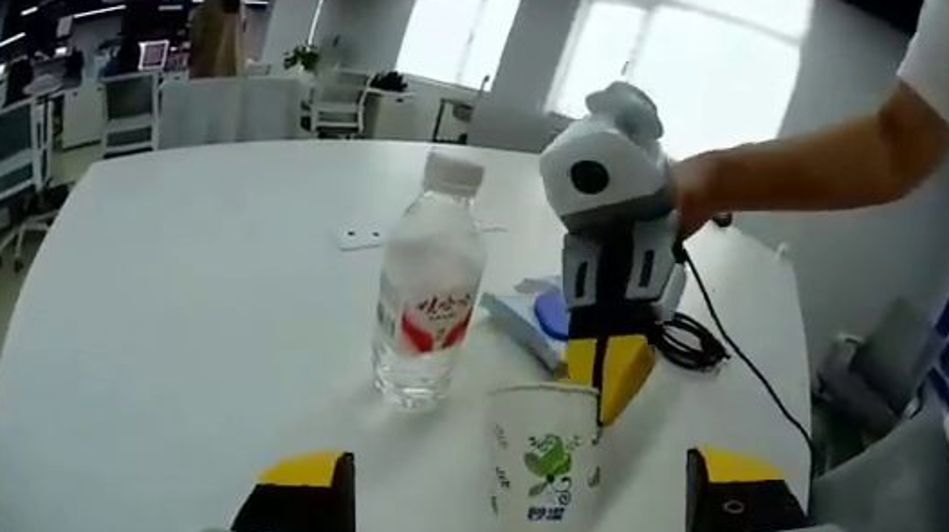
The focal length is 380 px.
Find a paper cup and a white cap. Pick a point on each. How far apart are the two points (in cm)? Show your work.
Paper cup: pixel (543, 426), depth ≈ 17.2 cm
White cap: pixel (457, 175), depth ≈ 18.7 cm
Gap in the image plane ≈ 13.0 cm
Depth gap = 18.7 - 17.2 = 1.5 cm
Total distance = √(gap in the image plane² + depth gap²) = √(13.0² + 1.5²) = 13.1 cm
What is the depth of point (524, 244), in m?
0.600
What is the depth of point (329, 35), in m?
4.747
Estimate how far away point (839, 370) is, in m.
1.396
